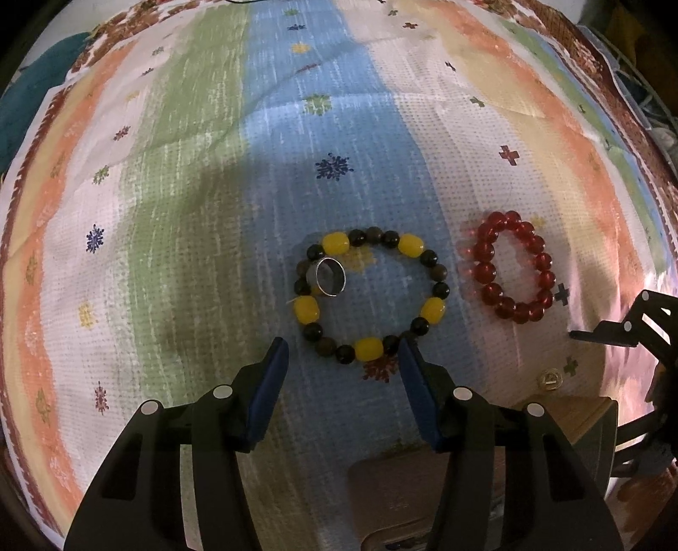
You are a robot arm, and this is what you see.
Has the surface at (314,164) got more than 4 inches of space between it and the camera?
Yes.

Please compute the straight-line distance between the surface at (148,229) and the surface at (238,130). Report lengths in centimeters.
9.2

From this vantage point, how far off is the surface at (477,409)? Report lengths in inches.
2.6

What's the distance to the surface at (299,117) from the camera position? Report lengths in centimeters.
15.6

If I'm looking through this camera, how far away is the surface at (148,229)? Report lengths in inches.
5.2

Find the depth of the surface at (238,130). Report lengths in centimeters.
15.2

